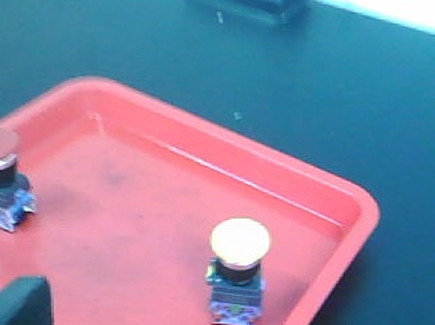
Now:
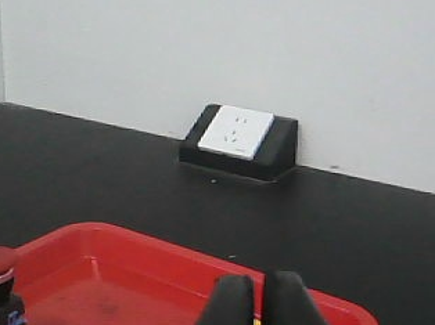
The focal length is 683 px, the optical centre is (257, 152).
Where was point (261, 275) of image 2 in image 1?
[263, 149]
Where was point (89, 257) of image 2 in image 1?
[93, 115]
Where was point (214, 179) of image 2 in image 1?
[220, 15]
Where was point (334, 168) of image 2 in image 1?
[347, 4]
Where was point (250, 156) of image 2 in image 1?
out of view
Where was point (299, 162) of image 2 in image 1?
out of view
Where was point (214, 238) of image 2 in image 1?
[219, 92]
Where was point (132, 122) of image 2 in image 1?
out of view
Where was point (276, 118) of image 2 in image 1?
out of view
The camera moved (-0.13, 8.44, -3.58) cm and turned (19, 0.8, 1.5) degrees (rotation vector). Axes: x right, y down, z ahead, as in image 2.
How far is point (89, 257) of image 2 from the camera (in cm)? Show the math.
In image 1: (93, 115)
Lens distortion: small
With the camera's turn undone = (93, 115) rotated by (-19, -0.8, -1.5) degrees = (78, 352)
Shift in y = 352 - 257 = 95 px
Pixels from centre = 352 - 152 = 200 px
Depth = (focal length × move down - pixels from centre × move ahead) / shift = (683 × 8.44 - 200 × (-3.58)) / 95 = (5764.52 - (-716)) / 95 = 6480.52 / 95 = 68.2 cm
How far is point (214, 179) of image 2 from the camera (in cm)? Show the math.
In image 1: (220, 15)
Lens distortion: small
With the camera's turn undone = (220, 15) rotated by (-19, -0.8, -1.5) degrees = (210, 245)
Shift in y = 245 - 179 = 66 px
Pixels from centre = 245 - 152 = 93 px
Depth = (focal length × move down - pixels from centre × move ahead) / shift = (683 × 8.44 - 93 × (-3.58)) / 66 = (5764.52 - (-332.94)) / 66 = 6097.46 / 66 = 92.4 cm
